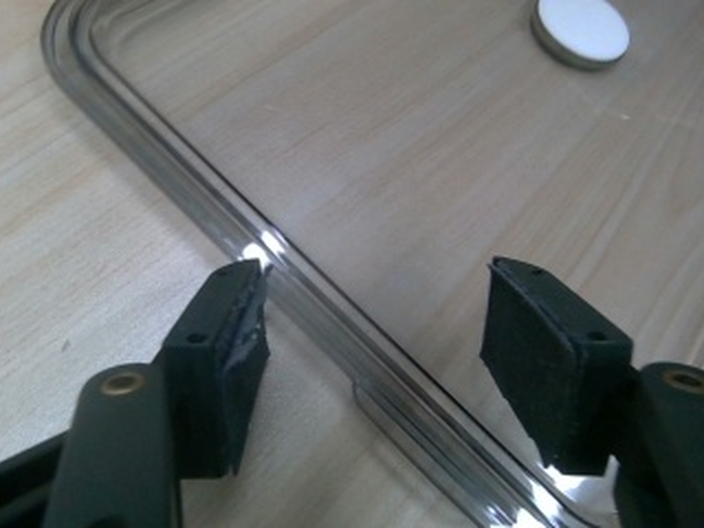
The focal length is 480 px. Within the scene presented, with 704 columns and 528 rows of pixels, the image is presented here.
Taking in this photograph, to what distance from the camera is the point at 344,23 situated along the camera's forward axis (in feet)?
0.507

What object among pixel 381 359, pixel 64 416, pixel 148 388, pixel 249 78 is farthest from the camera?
pixel 249 78

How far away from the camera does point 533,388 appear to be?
79 millimetres

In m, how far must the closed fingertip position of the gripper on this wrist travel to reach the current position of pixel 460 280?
0.029

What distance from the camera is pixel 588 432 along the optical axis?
0.230 ft

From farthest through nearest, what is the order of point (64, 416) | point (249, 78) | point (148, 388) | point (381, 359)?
point (249, 78) > point (381, 359) > point (64, 416) > point (148, 388)

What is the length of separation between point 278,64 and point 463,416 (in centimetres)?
11.1

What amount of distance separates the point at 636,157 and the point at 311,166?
0.112m

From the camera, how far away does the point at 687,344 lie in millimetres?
140

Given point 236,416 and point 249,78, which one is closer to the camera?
point 236,416

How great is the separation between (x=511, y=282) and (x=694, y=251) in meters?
0.105

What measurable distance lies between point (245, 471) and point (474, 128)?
0.384 feet

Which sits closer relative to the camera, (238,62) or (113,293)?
(113,293)

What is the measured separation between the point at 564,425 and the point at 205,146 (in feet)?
0.343

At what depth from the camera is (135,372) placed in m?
0.062

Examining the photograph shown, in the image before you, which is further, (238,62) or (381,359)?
(238,62)

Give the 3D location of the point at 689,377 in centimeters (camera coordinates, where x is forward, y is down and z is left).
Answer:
(6.4, 1.5, -4.4)

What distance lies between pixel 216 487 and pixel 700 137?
0.193m

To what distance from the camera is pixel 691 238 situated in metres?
0.155

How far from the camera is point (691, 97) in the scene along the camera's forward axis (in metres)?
0.182

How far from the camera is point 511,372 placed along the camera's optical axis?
8.6cm

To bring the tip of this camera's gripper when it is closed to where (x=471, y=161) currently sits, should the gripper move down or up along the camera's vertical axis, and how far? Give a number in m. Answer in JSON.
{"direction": "up", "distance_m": 0.038}

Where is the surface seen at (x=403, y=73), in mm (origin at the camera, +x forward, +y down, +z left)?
(152, -61, -16)

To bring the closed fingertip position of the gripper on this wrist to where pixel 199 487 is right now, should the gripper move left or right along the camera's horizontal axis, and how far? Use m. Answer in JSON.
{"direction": "left", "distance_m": 0.036}

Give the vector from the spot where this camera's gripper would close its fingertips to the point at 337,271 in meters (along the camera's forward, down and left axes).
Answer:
(0.008, -0.006, 0.008)

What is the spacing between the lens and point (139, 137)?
122mm

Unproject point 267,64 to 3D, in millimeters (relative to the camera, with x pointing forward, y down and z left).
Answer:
(141, -59, 25)
